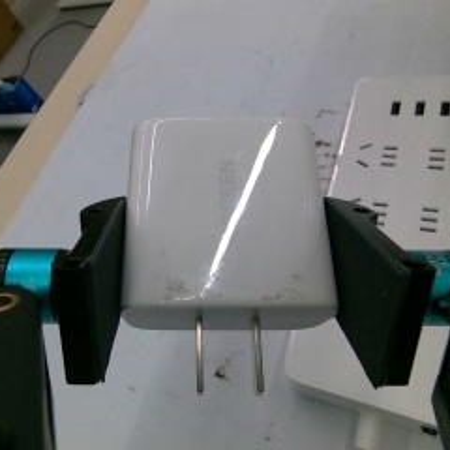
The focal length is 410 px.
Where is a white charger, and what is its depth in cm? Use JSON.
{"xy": [229, 270], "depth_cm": 8.9}
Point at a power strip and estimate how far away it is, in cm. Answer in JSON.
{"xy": [420, 154], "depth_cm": 23.9}
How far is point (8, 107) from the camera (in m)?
2.32
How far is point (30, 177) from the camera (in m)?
0.42
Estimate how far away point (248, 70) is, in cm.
38.3
